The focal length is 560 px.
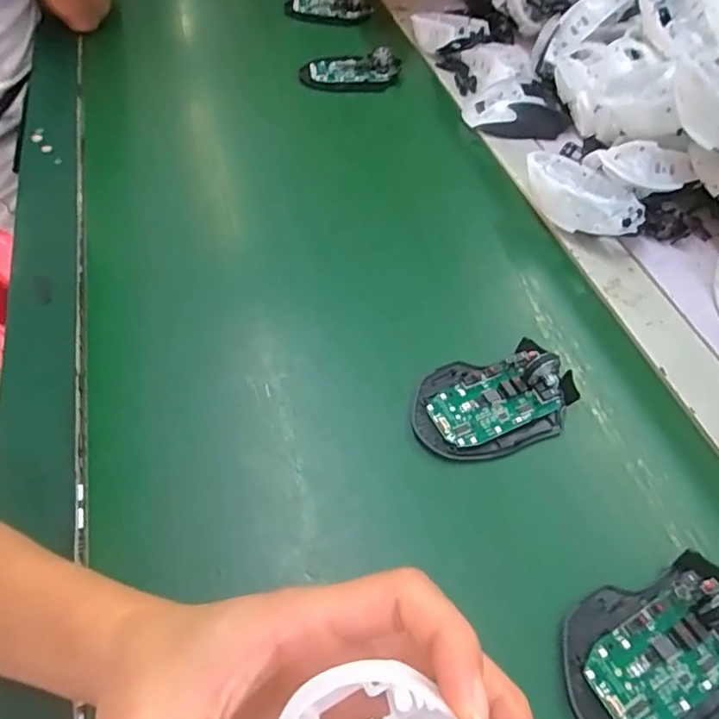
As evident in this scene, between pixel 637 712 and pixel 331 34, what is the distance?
2.598ft

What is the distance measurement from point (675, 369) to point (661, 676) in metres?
0.215

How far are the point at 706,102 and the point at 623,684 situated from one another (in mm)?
412

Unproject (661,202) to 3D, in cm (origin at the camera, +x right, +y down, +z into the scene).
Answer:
(27.4, -14.3, 50.3)

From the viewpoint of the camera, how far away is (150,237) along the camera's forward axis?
0.920m

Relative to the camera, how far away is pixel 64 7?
650mm

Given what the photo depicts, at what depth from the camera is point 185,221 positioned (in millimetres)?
890

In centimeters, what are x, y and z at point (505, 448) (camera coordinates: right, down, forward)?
(9.5, 5.8, 36.2)

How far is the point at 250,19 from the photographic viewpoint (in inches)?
32.09

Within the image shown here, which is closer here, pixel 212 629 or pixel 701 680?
pixel 212 629

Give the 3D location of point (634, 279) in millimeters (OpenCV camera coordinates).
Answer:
(231, -67, 466)

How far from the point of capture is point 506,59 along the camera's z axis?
0.628 metres

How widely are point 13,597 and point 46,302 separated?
255 mm

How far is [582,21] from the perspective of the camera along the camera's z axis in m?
0.597

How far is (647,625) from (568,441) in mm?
116

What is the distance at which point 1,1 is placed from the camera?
62.9 centimetres

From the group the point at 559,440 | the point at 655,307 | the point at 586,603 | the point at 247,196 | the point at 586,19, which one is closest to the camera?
the point at 586,603

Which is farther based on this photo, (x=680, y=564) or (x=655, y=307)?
(x=655, y=307)

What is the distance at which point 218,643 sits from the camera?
0.178 meters

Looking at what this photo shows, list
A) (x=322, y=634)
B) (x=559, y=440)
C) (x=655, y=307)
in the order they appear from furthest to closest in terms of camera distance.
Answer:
(x=655, y=307) > (x=559, y=440) > (x=322, y=634)

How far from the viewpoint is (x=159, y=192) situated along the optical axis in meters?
0.896

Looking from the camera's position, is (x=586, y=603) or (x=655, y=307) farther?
(x=655, y=307)

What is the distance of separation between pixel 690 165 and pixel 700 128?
5.3 cm
